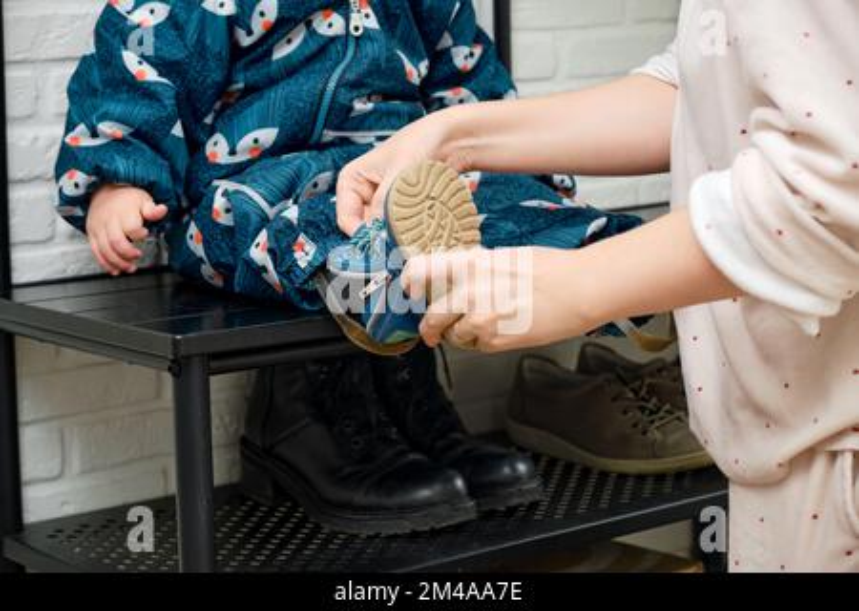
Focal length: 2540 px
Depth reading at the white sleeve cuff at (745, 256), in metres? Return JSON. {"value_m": 1.83}
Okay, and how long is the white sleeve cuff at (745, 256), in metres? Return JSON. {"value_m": 0.14}
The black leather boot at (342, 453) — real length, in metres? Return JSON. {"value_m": 0.28}
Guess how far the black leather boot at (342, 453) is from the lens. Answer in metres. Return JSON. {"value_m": 2.95}
